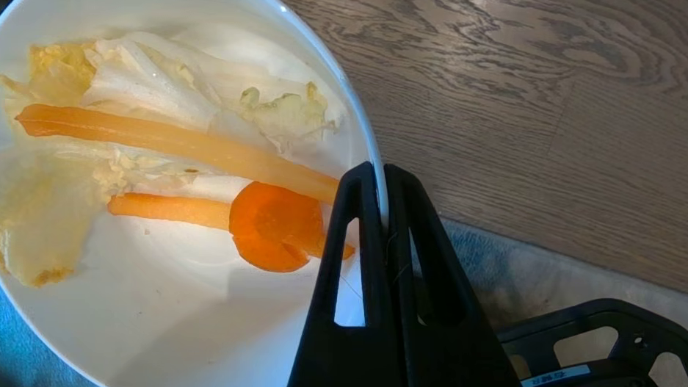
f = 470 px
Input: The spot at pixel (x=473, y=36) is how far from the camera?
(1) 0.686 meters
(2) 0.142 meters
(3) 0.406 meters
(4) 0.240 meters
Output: (1) 0.686 meters
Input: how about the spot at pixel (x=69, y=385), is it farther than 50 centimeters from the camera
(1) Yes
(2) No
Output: (1) Yes
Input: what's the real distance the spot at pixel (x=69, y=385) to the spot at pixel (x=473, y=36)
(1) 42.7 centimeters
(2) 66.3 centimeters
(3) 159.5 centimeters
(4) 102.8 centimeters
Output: (4) 102.8 centimeters
